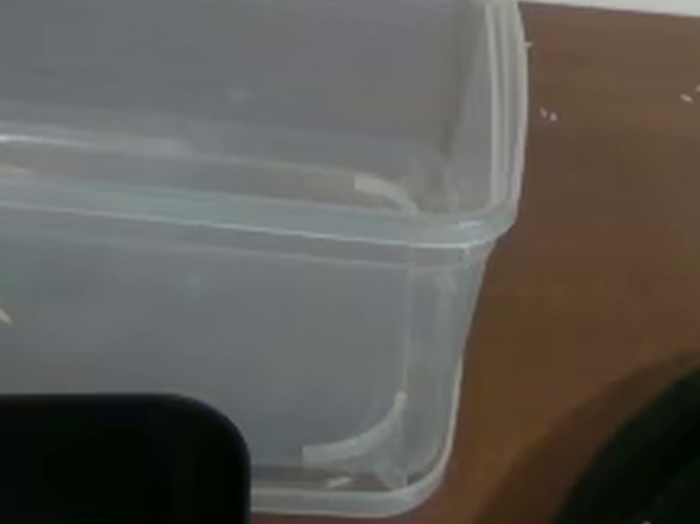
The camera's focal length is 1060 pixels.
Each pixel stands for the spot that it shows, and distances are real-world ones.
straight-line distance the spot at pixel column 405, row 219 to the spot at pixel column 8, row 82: 25.1 centimeters
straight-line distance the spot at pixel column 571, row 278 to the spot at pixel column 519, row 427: 8.5 centimeters
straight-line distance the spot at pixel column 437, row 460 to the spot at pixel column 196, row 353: 8.7 centimeters
